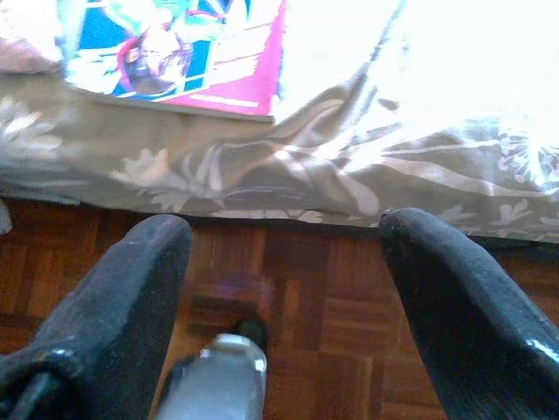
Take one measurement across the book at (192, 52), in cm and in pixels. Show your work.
Physical span: about 16.9 cm
Endpoints: (78, 42), (280, 61)
Apparent span = sqrt((280 - 78)^2 + (61 - 42)^2) = 203 px
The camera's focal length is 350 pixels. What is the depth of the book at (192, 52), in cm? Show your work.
Distance from the camera = focal length * physical span / apparent span = 350 * 16.9 / 203 = 29.1 cm
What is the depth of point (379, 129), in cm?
33.0
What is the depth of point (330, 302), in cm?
71.2
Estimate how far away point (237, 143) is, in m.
0.33
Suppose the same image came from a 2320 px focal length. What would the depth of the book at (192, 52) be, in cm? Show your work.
Distance from the camera = focal length * physical span / apparent span = 2320 * 16.9 / 203 = 193.1 cm
